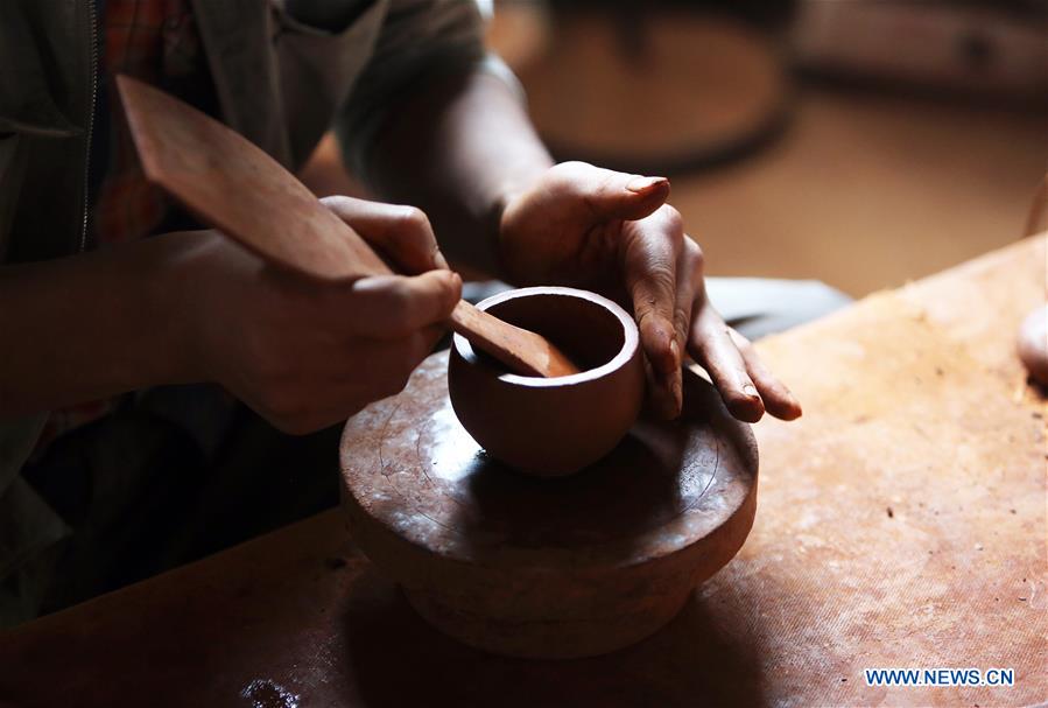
Tell me the distance from the viewpoint to the wooden shaping tool at x=285, y=212.
[1] 214.8 centimeters
[2] 75.8 centimeters
[3] 127.6 centimeters
[4] 361.8 centimeters
Answer: [2]
